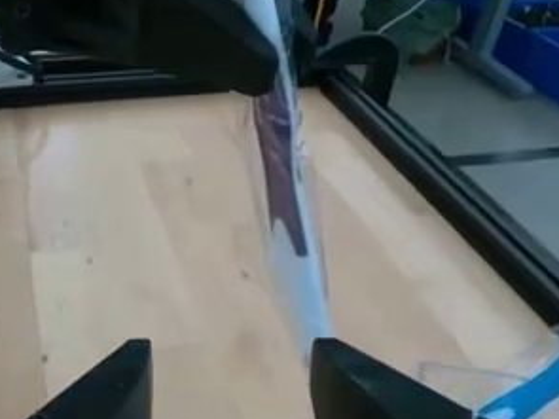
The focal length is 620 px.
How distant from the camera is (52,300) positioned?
0.35 metres

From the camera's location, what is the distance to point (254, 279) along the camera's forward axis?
0.39m

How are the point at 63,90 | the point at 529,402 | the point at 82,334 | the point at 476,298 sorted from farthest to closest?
the point at 63,90
the point at 476,298
the point at 82,334
the point at 529,402

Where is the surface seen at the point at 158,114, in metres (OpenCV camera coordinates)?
(-0.111, -0.086, 0.555)

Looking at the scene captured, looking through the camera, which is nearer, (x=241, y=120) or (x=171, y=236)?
(x=171, y=236)

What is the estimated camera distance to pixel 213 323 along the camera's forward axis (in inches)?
14.00

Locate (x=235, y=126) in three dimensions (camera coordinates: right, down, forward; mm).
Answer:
(-41, -74, 557)

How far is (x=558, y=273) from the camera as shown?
416 mm

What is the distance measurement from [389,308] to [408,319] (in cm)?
1.3

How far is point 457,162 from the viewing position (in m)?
2.35

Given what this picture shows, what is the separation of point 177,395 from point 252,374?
4.4cm

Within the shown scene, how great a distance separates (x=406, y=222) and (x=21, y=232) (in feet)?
0.91

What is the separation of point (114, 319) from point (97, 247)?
6.8 centimetres

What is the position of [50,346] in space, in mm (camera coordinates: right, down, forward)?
(-126, 75, 319)

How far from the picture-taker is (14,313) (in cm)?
33.4

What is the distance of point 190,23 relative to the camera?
0.14 metres

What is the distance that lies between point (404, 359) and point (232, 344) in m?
0.10

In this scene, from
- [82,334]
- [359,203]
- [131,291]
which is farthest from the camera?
[359,203]

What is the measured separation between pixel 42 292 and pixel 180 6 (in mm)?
265

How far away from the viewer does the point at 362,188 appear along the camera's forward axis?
50.0 cm

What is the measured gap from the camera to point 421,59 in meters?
3.16

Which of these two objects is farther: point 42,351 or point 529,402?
point 42,351
